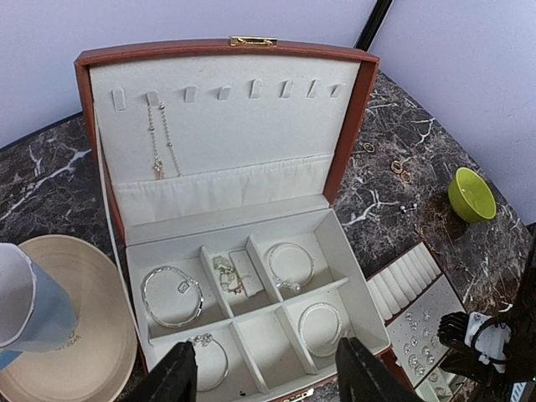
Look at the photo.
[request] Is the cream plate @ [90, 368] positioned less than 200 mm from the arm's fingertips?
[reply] no
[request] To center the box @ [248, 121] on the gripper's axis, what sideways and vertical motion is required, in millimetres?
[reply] 14 mm left, then 53 mm up
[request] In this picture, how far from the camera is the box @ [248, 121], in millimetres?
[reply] 231 mm
